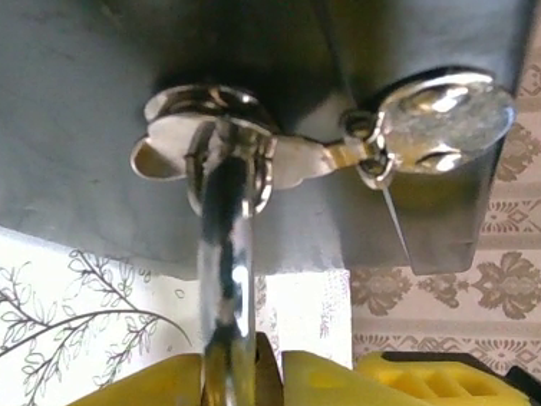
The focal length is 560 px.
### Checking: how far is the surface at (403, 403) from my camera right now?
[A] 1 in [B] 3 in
B

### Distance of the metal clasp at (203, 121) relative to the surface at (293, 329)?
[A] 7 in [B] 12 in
B

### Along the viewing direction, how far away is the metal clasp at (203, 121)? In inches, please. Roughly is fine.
3 in.

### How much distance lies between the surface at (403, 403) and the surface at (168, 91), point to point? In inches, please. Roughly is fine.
2 in.

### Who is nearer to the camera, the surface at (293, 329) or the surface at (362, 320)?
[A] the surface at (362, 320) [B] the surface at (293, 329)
B

